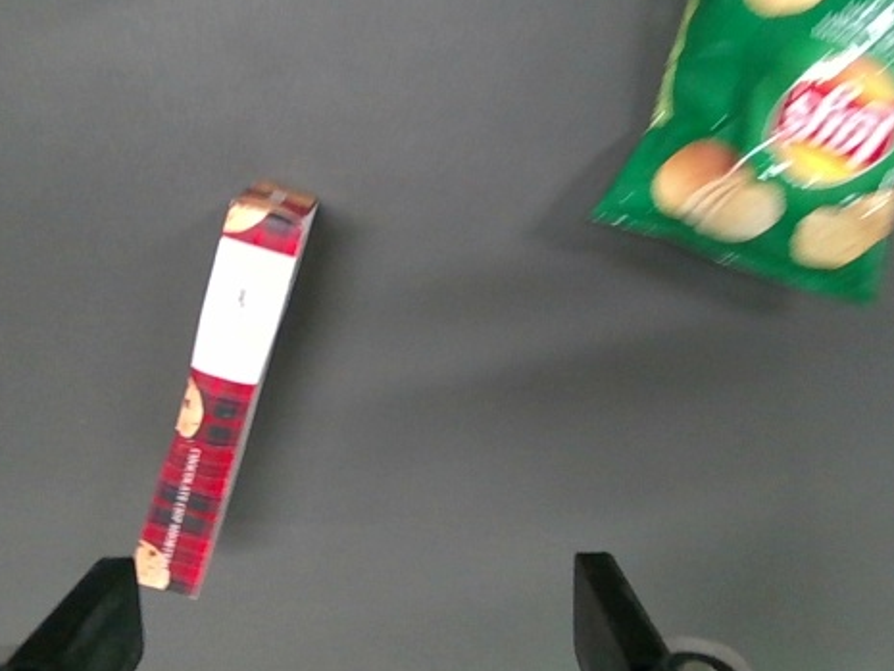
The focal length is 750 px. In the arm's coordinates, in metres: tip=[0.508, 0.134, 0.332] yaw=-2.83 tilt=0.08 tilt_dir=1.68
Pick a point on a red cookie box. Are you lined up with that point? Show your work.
Red cookie box: at (227, 395)
Going straight down, the gripper lands at: (391, 277)
Gap right in the image ~ -0.082 m
Gap up in the image ~ -0.042 m
Image right, in the arm's axes = (cos(yaw), sin(yaw)) = (cos(-2.83), sin(-2.83)) = (-0.952, -0.307)
Image up, in the arm's axes = (-sin(yaw), cos(yaw)) = (0.307, -0.952)
Move = gap right * image right + gap up * image up = -0.082 * (-0.952, -0.307) + (-0.042) * (0.307, -0.952) = (0.065, 0.065) m
Goal = tip + move = (0.508, 0.134) + (0.065, 0.065) = (0.573, 0.199) m
Length of the move = sqrt(0.065**2 + 0.065**2) = 0.092 m
Lined up (within 0.02 m)? 0.092 >= 0.02, so no
